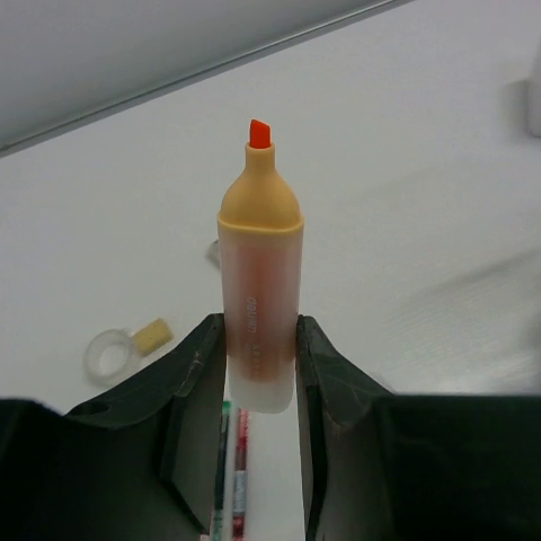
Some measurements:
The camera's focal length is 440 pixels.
Operator: Does dragging the yellow eraser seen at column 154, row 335 rightward take it away from the middle of the image?
Robot: no
Operator: Counting pixel columns from the left edge, does the yellow eraser come after the middle column?
Robot: no
